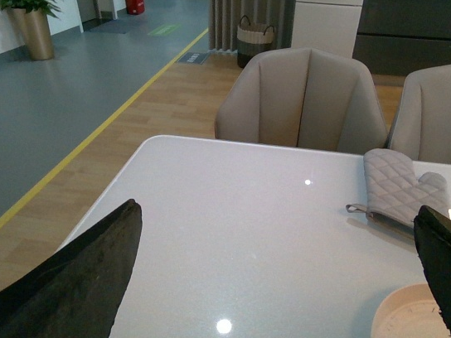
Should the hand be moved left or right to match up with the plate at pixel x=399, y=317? right
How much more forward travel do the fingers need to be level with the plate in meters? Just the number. 0.173
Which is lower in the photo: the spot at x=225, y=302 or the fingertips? the spot at x=225, y=302
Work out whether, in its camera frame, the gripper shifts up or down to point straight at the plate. down
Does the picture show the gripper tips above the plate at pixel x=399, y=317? yes
